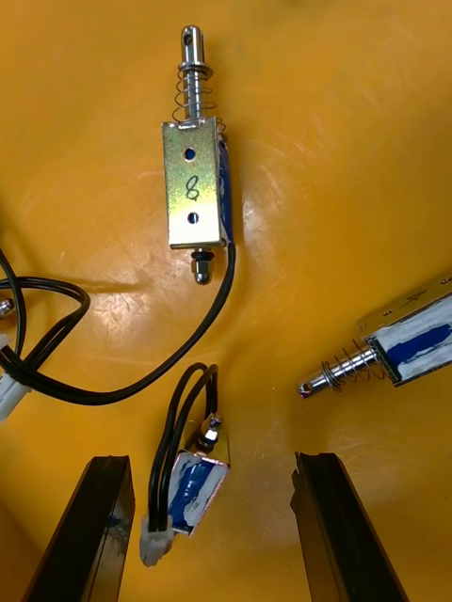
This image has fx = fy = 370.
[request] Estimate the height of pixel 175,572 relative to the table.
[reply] Its height is 0.0 cm.
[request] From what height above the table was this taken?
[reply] The camera is at 10.2 cm.
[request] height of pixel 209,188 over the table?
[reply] It's 1.5 cm up.
